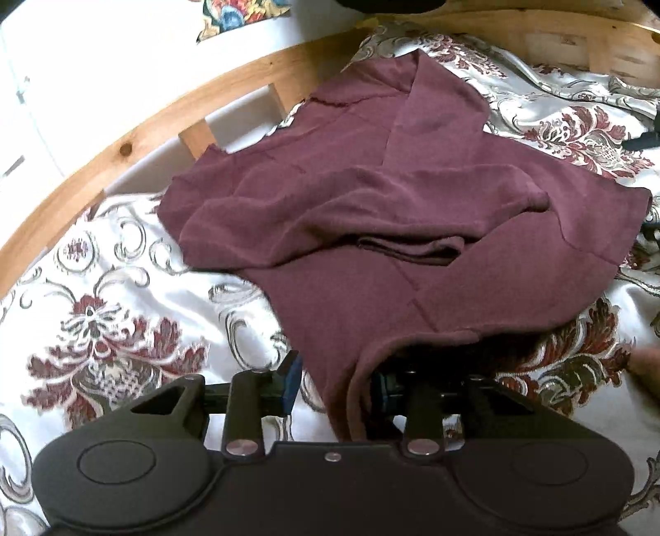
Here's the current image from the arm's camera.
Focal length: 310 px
how far the floral bedspread at pixel (103,321) from the maroon garment at pixel (371,255) Answer: They're about 250 mm apart.
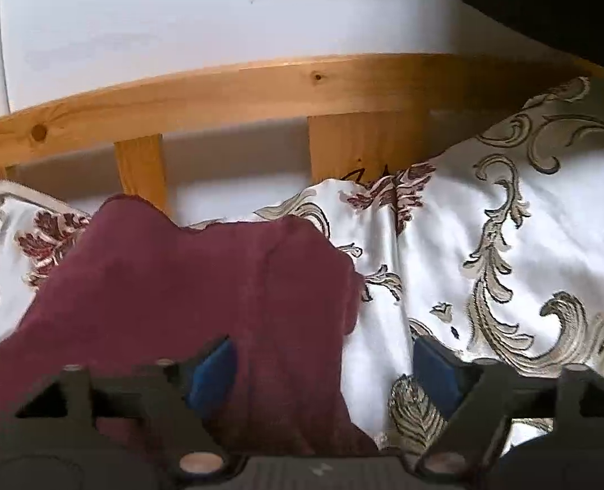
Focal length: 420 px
how far the spot at pixel (373,212) from the wooden bed rail at pixel (264,89) Answer: They're about 148 mm apart.
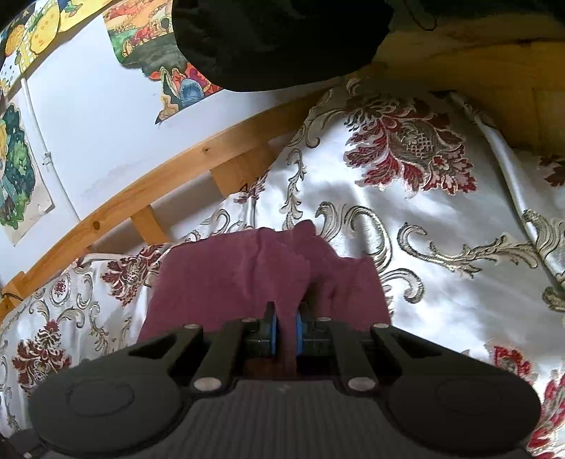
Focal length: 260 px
how far the spot at pixel (106,250) from the bedspread at pixel (441,282) Answer: They're about 599 mm apart.
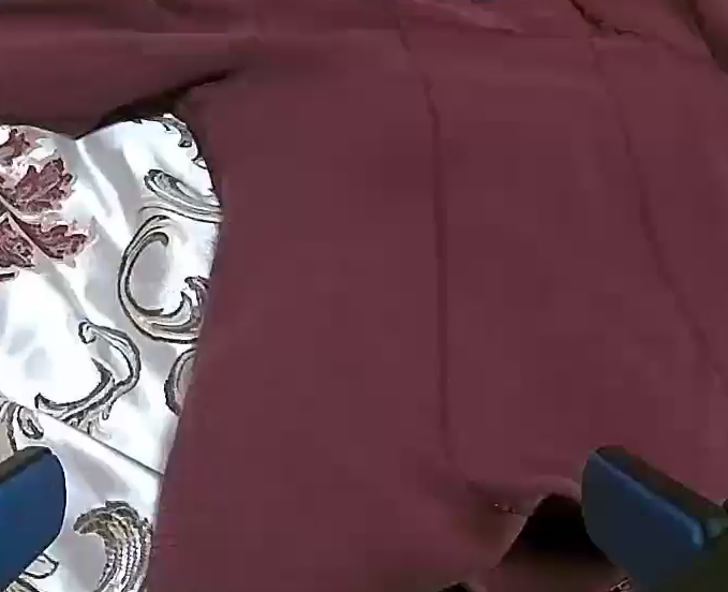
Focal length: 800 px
how far the spot at pixel (30,301) from the spot at pixel (260,16) Answer: They're about 278 mm apart.
